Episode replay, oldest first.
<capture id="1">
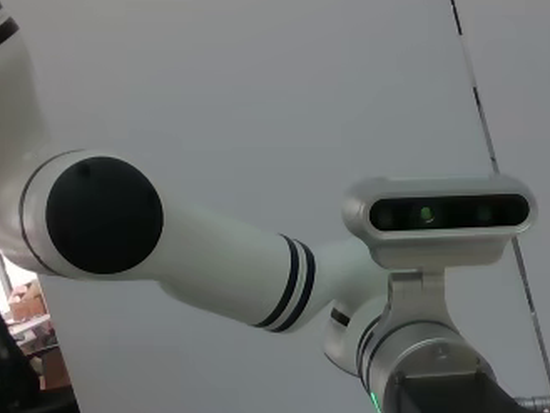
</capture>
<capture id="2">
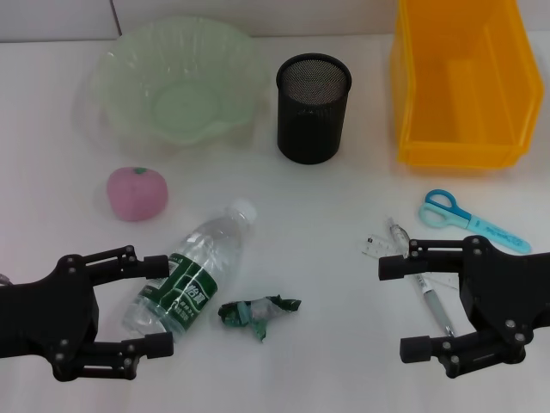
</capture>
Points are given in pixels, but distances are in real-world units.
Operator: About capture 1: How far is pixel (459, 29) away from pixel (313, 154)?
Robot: 0.161 m
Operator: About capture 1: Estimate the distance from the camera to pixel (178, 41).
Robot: 0.876 m
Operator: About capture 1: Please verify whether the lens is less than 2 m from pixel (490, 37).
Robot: yes
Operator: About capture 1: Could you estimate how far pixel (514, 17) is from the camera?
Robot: 0.849 m
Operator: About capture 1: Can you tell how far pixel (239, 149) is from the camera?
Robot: 0.880 m
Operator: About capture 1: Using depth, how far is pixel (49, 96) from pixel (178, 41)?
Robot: 0.120 m
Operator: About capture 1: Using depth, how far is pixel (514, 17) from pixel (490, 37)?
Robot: 0.025 m
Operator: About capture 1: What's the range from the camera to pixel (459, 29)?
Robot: 0.854 m
